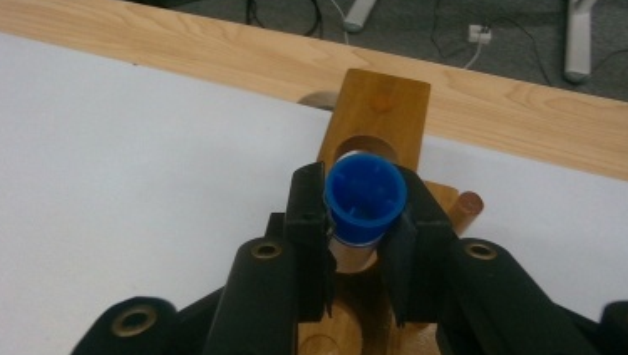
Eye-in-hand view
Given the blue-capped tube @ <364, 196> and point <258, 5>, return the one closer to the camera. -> the blue-capped tube @ <364, 196>
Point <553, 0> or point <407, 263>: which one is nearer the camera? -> point <407, 263>
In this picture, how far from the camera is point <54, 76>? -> 28.0 cm
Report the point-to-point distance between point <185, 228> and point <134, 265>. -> 3.2 cm
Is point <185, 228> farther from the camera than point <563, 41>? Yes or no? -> no
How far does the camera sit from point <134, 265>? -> 19.6 cm
